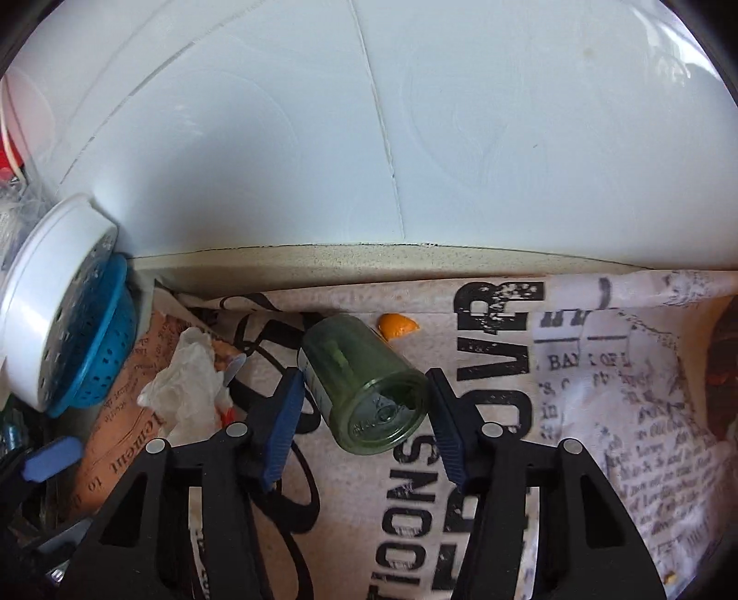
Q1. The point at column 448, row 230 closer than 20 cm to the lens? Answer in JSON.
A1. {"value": true}

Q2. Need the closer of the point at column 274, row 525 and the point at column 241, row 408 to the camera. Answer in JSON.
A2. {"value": "point at column 274, row 525"}

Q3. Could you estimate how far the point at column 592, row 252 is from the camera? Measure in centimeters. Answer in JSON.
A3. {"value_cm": 12.5}

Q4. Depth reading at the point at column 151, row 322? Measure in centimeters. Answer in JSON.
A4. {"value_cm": 18.8}

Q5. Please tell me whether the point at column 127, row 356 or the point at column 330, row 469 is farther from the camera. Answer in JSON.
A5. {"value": "point at column 127, row 356"}

